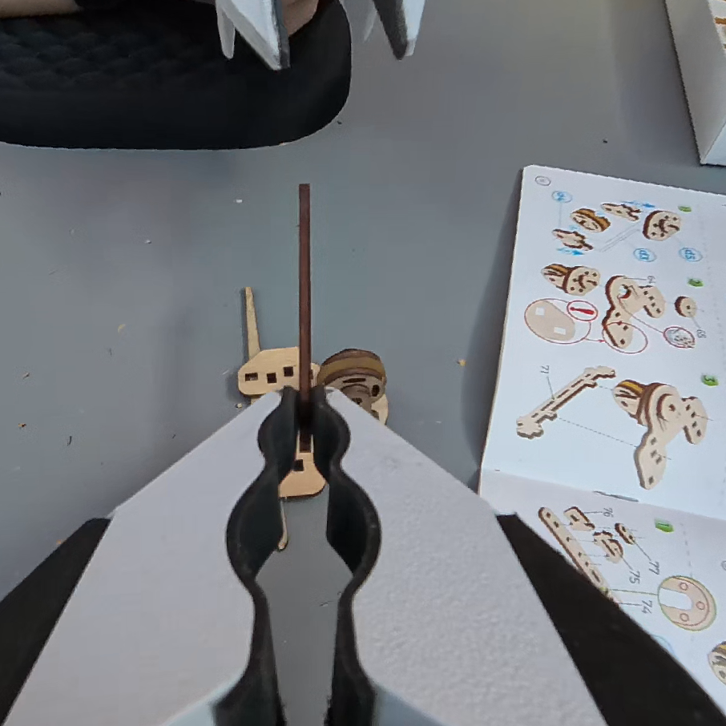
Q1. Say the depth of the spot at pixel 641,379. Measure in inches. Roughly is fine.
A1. 9 inches or so.

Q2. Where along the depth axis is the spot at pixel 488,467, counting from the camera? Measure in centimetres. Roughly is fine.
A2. Roughly 20 centimetres.

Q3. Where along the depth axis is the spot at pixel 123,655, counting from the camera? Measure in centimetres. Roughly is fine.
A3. 7 centimetres, roughly.

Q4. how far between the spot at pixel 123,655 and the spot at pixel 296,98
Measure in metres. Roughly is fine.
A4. About 0.27 metres apart.

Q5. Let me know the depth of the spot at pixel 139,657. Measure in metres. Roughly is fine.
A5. It's 0.07 metres away.

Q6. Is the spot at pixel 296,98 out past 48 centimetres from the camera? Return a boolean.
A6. false

